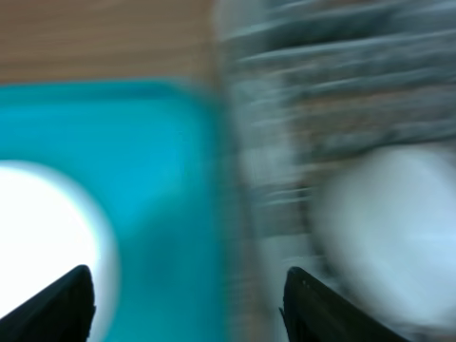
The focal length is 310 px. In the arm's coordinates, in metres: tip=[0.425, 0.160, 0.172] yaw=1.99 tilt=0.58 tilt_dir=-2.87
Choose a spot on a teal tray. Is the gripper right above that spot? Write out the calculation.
Teal tray: pixel (127, 134)
Going straight down, the gripper lands at: (168, 239)
Error right in the picture ≈ -0.039 m
Error up in the picture ≈ 0.093 m
Picture right, in the arm's axes = (cos(yaw), sin(yaw)) = (cos(1.99), sin(1.99)) = (-0.407, 0.913)
Picture up, in the arm's axes = (-sin(yaw), cos(yaw)) = (-0.913, -0.407)
Move = error right · picture right + error up · picture up = -0.039 · (-0.407, 0.913) + 0.093 · (-0.913, -0.407) = (-0.069, -0.073) m
Target = tip + move = (0.425, 0.160) + (-0.069, -0.073) = (0.356, 0.087) m
Distance to move = √((-0.069)² + (-0.073)²) = 0.100 m
Lined up (within 0.02 m)? 0.100 ≥ 0.02, so no
